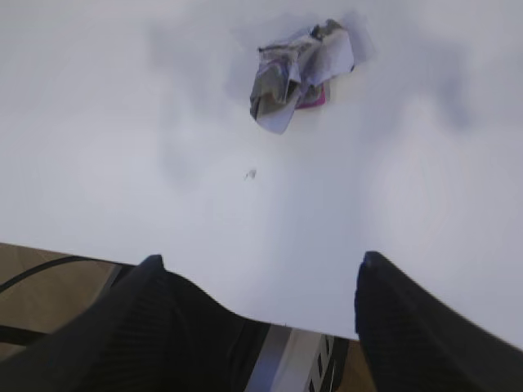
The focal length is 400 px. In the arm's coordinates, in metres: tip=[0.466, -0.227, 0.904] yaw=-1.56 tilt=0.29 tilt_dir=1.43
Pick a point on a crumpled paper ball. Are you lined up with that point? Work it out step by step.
Crumpled paper ball: at (296, 73)
Where the gripper would land: (313, 153)
Offset right in the picture ≈ -0.007 m
Offset up in the picture ≈ 0.046 m
Picture right, in the arm's axes = (cos(yaw), sin(yaw)) = (cos(-1.56), sin(-1.56)) = (0.011, -1.000)
Picture up, in the arm's axes = (-sin(yaw), cos(yaw)) = (1.000, 0.011)
Move = offset right × picture right + offset up × picture up = -0.007 × (0.011, -1.000) + 0.046 × (1.000, 0.011) = (0.046, 0.008) m
Target = tip + move = (0.466, -0.227) + (0.046, 0.008) = (0.512, -0.219) m
Distance to move = √(0.046² + 0.008²) = 0.047 m
Lined up (within 0.02 m)? 0.047 ≥ 0.02, so no
